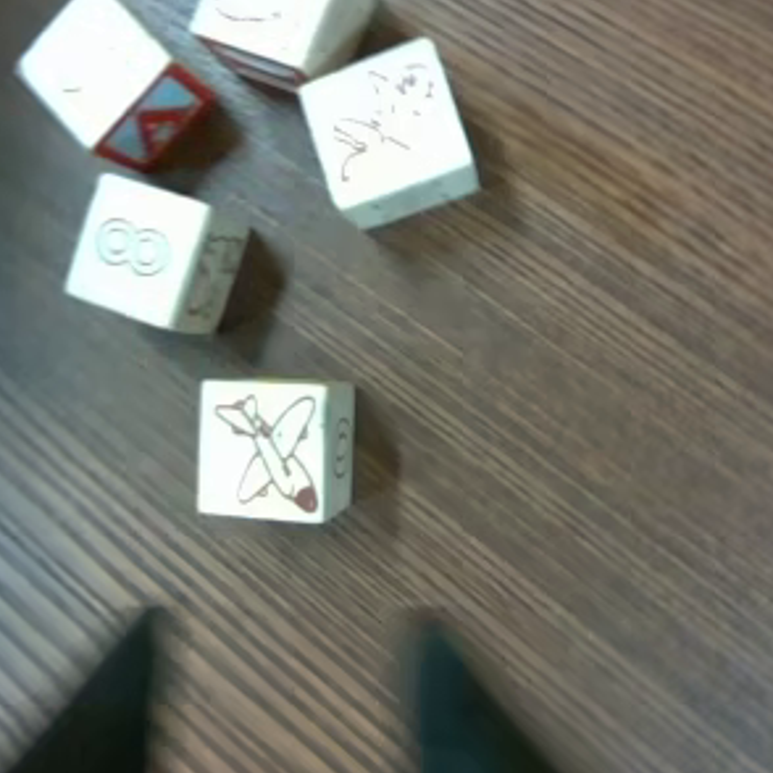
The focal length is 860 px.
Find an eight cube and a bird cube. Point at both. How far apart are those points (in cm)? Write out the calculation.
Eight cube: at (156, 258), depth ≈ 19.3 cm
Bird cube: at (274, 458), depth ≈ 18.5 cm
Gap across the image ≈ 5.2 cm
Depth gap = 19.3 − 18.5 = 0.8 cm
Straight-line distance = √(gap across the image² + depth gap²) = √(5.2² + 0.8²) = 5.3 cm
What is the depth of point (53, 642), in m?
0.23
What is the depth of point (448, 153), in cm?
17.7
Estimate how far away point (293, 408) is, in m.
0.18
